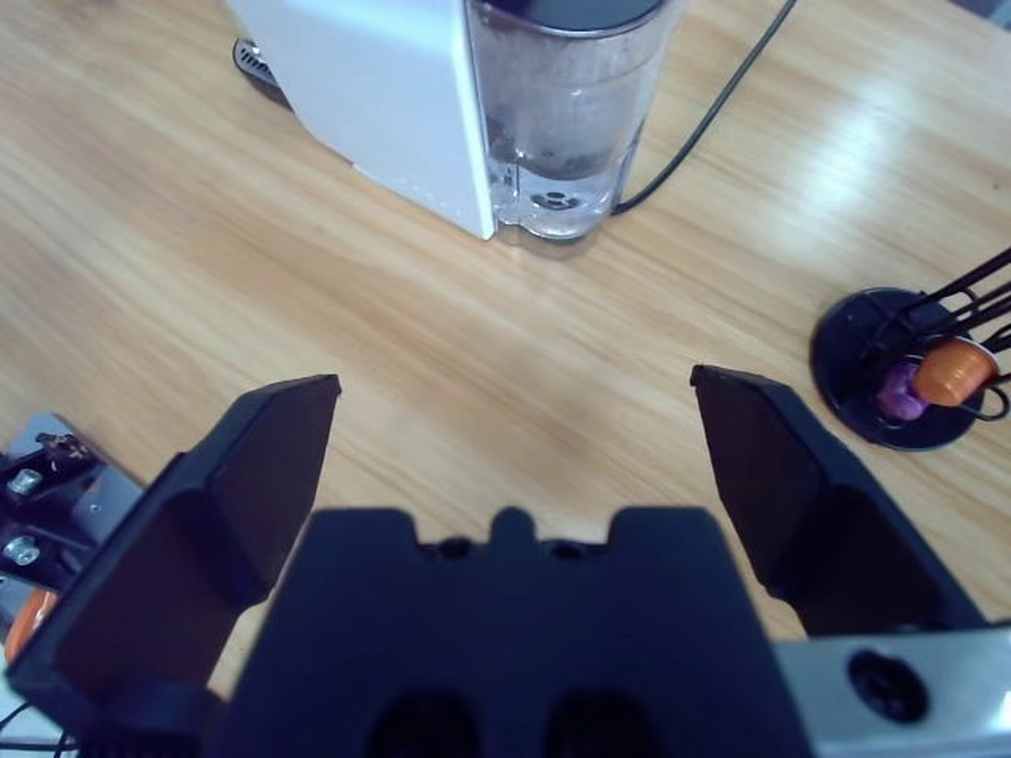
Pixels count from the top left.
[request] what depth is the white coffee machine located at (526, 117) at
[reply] ~22.2 centimetres
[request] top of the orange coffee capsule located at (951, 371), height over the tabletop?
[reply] ~7.9 centimetres
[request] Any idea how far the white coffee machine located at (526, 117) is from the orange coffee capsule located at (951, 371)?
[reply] ~24.8 centimetres
